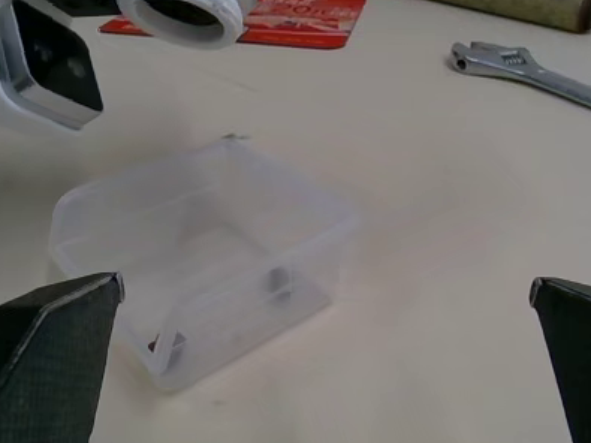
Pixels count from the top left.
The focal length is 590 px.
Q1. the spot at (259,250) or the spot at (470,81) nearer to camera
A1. the spot at (259,250)

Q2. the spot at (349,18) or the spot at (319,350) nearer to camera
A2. the spot at (319,350)

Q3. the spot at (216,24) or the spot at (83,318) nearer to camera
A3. the spot at (83,318)

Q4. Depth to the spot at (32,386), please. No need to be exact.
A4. approximately 0.07 m

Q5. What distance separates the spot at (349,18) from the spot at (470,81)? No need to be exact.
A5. approximately 0.22 m

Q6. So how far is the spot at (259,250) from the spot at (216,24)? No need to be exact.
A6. approximately 0.12 m

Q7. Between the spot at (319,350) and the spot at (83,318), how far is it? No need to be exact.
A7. approximately 0.18 m

